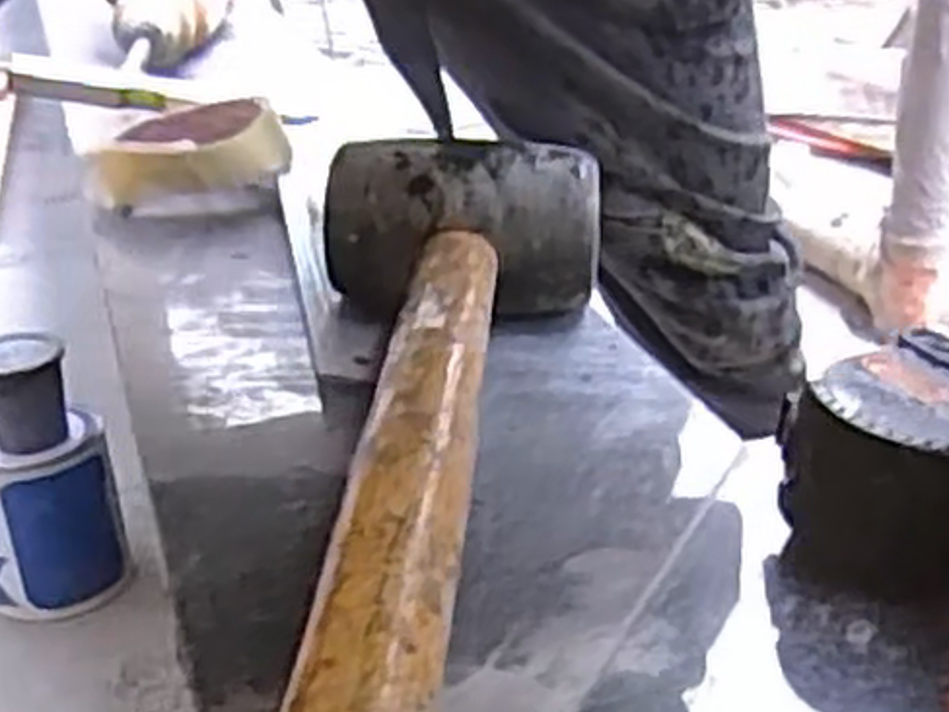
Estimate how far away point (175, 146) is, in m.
0.607
